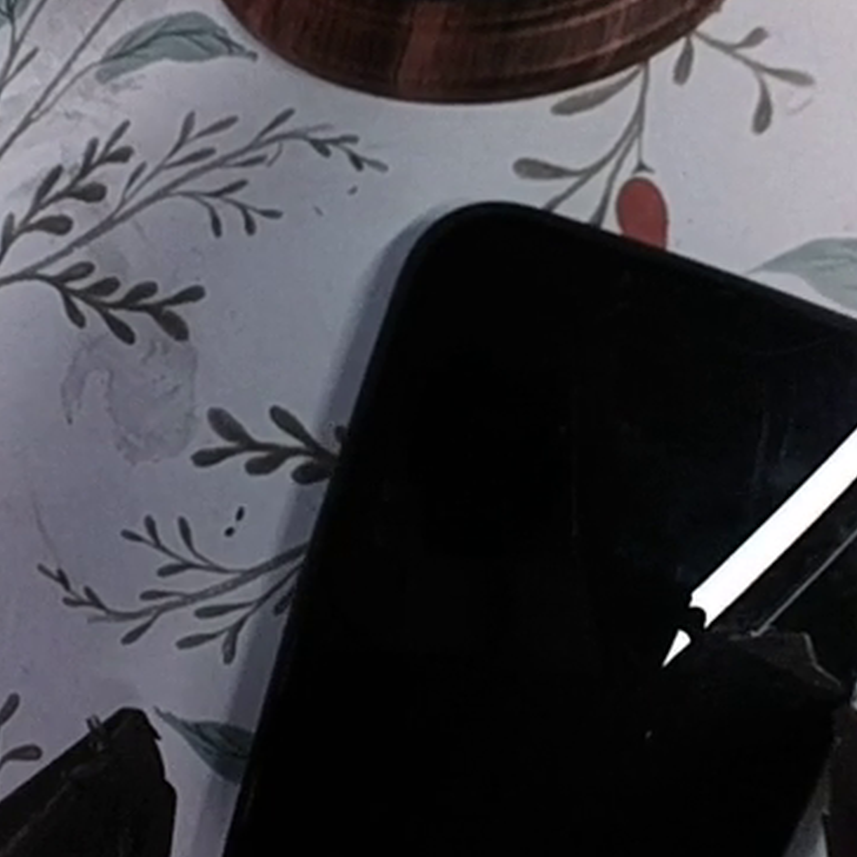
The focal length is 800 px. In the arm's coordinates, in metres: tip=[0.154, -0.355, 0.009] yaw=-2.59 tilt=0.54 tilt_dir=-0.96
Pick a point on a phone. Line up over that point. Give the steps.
Phone: pixel (603, 556)
Spot straight below the gripper: (497, 764)
Offset right in the picture ≈ 0.013 m
Offset up in the picture ≈ 0.027 m
Picture right, in the arm's axes = (cos(yaw), sin(yaw)) = (cos(-2.59), sin(-2.59)) = (-0.852, -0.524)
Picture up, in the arm's axes = (-sin(yaw), cos(yaw)) = (0.524, -0.852)
Move = offset right × picture right + offset up × picture up = 0.013 × (-0.852, -0.524) + 0.027 × (0.524, -0.852) = (0.003, -0.030) m
Target = tip + move = (0.154, -0.355) + (0.003, -0.030) = (0.157, -0.385) m
Distance to move = √(0.003² + (-0.030)²) = 0.030 m
Lined up before the move (within 0.02 m)? 0.030 ≥ 0.02, so no
